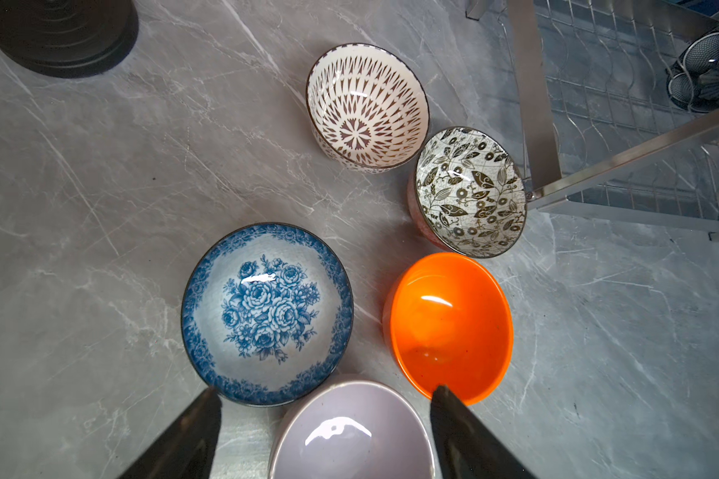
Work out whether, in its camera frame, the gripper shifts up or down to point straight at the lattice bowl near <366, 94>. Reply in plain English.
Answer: Up.
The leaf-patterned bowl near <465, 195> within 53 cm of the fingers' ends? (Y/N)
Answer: Y
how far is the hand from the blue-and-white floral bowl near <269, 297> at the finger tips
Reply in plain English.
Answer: Close to 15.5 cm.
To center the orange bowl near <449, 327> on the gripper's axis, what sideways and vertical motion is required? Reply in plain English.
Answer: Aligning the claw with the orange bowl near <449, 327> in the gripper's own frame takes 11.3 cm to the right and 9.4 cm down.
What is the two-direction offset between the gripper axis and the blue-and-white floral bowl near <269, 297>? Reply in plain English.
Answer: You'd move 5.1 cm to the left and 6.0 cm down.
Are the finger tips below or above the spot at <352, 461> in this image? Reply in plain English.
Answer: The finger tips appear above the spot at <352, 461> in the image.
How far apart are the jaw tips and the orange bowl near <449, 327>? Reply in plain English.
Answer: The gap is 20.1 cm.
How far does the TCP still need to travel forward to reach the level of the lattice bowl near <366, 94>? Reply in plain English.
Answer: Approx. 25.5 cm.
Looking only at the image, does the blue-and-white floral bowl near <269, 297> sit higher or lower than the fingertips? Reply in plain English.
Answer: In the image, the blue-and-white floral bowl near <269, 297> appears higher than the fingertips.
